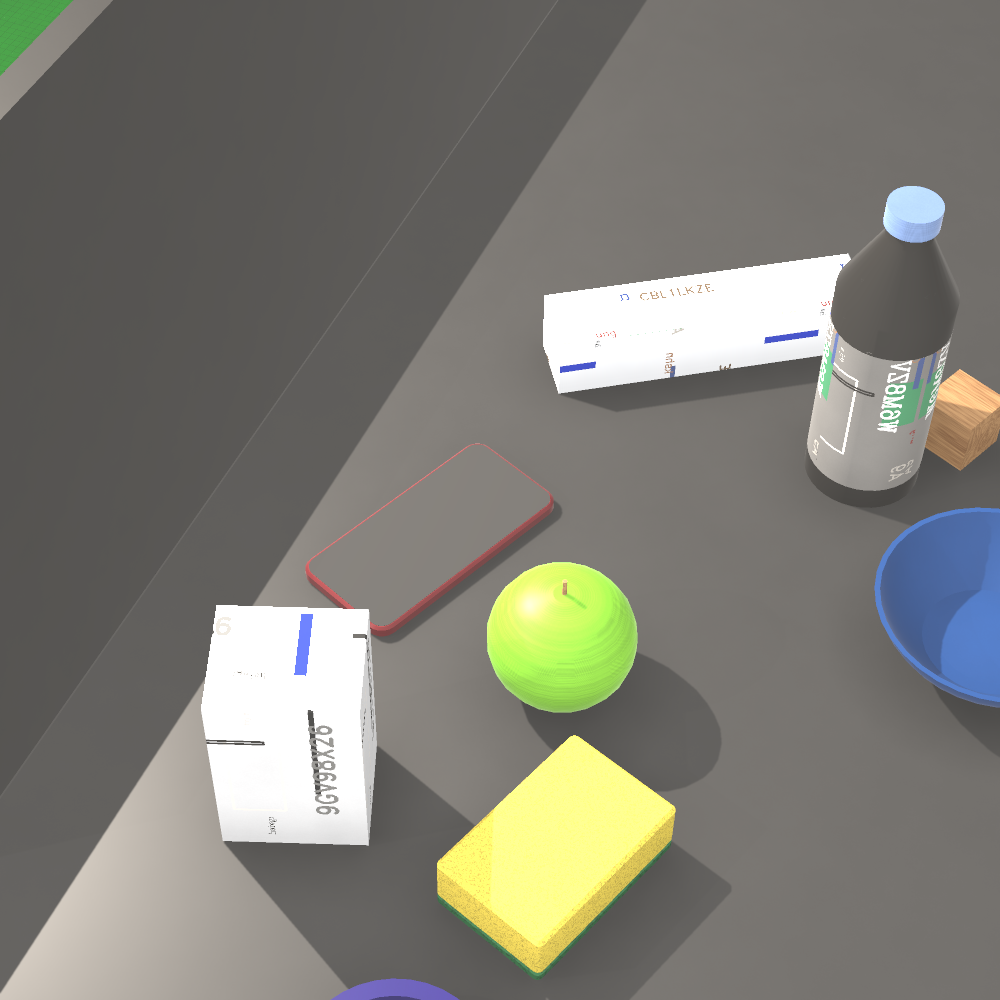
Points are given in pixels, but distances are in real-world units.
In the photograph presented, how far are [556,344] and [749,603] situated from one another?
0.672 feet

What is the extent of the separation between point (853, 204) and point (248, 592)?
1.657ft

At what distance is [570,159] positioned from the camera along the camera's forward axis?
141.0 cm

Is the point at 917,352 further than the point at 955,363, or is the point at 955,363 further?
the point at 955,363

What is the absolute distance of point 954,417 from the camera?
1204mm

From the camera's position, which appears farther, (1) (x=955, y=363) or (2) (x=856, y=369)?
(1) (x=955, y=363)

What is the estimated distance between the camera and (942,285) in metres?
1.098

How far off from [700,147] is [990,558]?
1.324 ft

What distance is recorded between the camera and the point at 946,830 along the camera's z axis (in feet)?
3.475

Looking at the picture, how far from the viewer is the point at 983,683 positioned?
1116mm

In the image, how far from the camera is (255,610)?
3.287 ft

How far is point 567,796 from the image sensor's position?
1029 mm

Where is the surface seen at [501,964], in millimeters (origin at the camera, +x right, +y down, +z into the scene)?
(1, 226, 1006)

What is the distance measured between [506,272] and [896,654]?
373mm

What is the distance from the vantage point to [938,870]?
1044mm

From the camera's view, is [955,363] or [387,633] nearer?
[387,633]

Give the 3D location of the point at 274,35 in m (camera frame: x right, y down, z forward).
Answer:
(-0.147, -0.303, 1.350)
